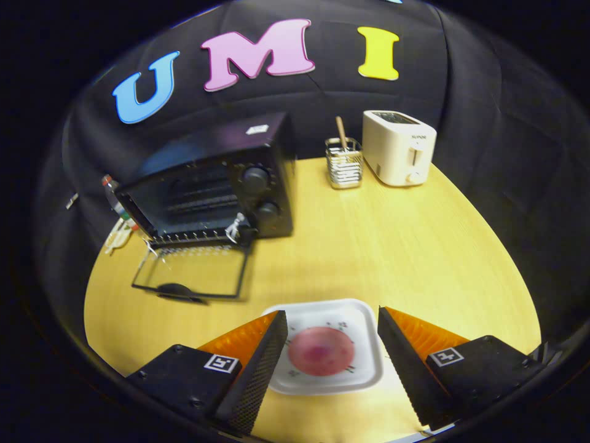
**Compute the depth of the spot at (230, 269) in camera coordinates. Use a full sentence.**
Looking through the camera, the spot at (230, 269) is about 324 mm away.

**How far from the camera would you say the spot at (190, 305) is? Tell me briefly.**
The depth of the spot at (190, 305) is 278 mm.

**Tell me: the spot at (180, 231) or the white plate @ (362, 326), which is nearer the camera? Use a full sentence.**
Between the white plate @ (362, 326) and the spot at (180, 231), the nearer to the camera turns out to be the white plate @ (362, 326).

